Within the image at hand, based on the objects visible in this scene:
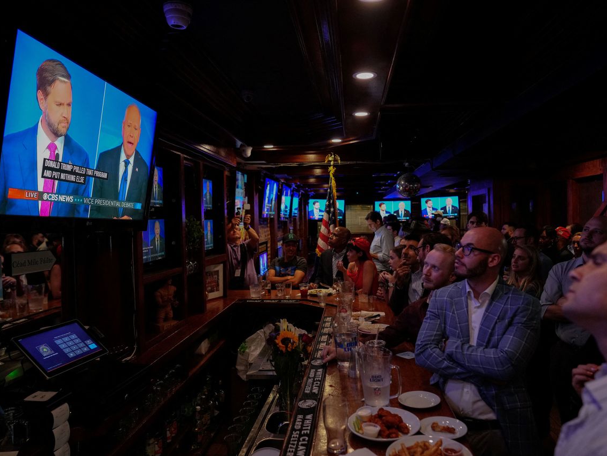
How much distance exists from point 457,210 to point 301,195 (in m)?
5.57

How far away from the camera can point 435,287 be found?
2.83 m

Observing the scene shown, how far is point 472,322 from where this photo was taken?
7.31 ft

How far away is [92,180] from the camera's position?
223 cm

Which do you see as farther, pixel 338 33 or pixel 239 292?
pixel 239 292

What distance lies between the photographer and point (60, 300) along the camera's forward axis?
11.1 feet

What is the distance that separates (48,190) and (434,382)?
84.9 inches

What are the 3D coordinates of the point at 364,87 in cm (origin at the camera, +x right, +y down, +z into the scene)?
(61, -139, 406)

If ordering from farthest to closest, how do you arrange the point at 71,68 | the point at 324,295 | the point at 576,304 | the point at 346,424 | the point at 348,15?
the point at 324,295 > the point at 348,15 > the point at 71,68 > the point at 346,424 > the point at 576,304

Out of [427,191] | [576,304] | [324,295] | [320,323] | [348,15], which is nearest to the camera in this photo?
[576,304]

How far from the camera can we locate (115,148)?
8.02 ft

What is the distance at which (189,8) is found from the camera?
2.53 meters

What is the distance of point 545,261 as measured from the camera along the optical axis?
15.2ft

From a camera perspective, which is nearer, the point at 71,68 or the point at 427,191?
the point at 71,68

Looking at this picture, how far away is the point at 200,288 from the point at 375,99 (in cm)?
274

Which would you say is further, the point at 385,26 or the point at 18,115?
the point at 385,26

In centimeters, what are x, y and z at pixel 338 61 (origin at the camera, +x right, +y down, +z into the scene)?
(28, -134, 330)

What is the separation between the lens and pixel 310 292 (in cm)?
500

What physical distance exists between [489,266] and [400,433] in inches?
40.5

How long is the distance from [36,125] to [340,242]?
3.99 metres

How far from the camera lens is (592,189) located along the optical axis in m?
7.44

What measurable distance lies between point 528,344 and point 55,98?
8.31 feet

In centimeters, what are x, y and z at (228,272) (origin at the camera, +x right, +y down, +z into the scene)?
(-100, 59, 552)
